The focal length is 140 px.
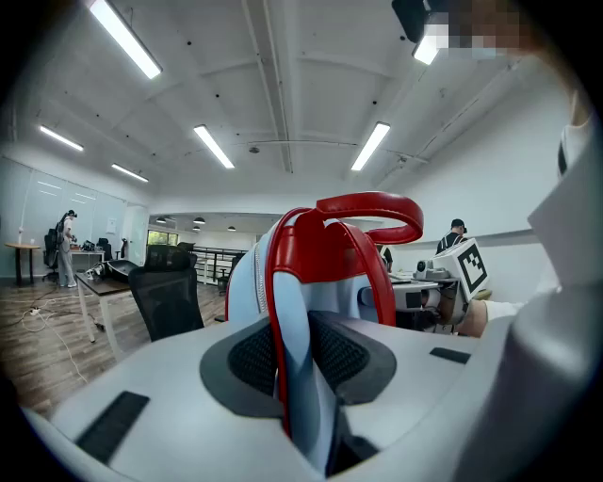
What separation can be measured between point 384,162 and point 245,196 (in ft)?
12.697

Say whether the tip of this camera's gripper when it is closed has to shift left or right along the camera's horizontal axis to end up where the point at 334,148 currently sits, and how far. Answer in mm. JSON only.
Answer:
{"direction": "right", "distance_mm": 782}

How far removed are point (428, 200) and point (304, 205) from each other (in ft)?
10.102

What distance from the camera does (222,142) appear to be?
2831 millimetres

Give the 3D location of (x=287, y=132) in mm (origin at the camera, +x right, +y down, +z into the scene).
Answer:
(-229, -2131, 2367)

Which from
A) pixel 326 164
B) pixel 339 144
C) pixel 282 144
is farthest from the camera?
pixel 326 164

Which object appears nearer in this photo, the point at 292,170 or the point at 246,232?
the point at 292,170

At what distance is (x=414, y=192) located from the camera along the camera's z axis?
9.398 feet

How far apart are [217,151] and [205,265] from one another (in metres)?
3.080

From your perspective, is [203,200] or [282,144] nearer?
[282,144]

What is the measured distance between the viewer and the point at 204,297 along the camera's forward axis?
2747mm

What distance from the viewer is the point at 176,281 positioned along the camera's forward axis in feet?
2.684

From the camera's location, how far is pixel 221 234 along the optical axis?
5.584 meters

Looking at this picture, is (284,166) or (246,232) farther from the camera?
(246,232)

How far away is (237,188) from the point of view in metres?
3.921

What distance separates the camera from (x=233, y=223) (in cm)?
559.6

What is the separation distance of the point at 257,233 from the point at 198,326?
15.962ft

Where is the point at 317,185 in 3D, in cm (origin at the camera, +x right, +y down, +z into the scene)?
(52.8, -159.7, 391.2)

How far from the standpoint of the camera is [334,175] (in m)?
3.959

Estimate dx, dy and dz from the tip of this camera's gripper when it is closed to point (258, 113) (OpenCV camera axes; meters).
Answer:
(-0.787, -2.494, 1.996)

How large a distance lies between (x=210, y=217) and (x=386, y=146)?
6.689 m

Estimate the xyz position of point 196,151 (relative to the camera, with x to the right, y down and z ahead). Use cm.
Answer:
(-274.3, -240.8, 291.1)

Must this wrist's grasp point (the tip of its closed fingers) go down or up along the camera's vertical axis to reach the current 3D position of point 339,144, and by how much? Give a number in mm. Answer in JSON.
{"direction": "up", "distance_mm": 1749}

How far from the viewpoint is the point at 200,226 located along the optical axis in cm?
561.9

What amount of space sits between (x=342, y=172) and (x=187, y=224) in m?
6.723

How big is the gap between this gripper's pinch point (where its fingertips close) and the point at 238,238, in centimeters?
600.6

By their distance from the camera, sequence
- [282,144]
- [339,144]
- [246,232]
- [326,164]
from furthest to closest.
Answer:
[246,232]
[326,164]
[282,144]
[339,144]
